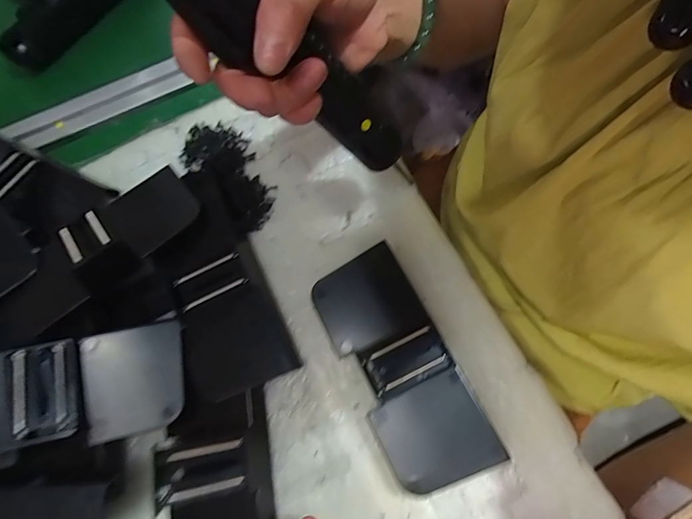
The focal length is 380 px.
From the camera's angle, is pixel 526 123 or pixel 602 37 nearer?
pixel 602 37

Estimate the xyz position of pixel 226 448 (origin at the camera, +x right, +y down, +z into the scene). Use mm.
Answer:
(-78, 123, 247)

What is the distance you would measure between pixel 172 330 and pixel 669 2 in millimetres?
314

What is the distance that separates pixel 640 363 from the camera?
10.50 inches

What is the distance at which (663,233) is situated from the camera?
0.167 m

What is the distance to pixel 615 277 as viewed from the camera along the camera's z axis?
0.648 feet

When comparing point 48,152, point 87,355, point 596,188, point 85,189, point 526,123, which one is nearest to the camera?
point 596,188

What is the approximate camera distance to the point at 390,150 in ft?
0.844

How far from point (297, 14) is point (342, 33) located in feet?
0.172

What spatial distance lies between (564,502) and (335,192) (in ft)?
0.904

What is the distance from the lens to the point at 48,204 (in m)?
0.333

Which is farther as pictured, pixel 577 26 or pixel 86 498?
pixel 86 498

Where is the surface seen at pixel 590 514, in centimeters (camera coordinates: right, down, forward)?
(15.9, 16.7, 24.9)

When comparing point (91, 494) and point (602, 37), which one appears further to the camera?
point (91, 494)

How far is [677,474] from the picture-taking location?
74.2 cm

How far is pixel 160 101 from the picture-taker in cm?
38.2

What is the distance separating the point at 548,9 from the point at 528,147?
0.068 meters

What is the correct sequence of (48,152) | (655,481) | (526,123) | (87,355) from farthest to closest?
(655,481), (48,152), (87,355), (526,123)

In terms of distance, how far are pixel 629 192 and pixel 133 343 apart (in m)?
0.308

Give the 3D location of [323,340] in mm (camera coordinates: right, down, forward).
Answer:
(-17, 62, 291)

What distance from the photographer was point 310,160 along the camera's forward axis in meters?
0.336

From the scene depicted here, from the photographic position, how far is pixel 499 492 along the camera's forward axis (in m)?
0.251

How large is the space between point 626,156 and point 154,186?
1.073 ft
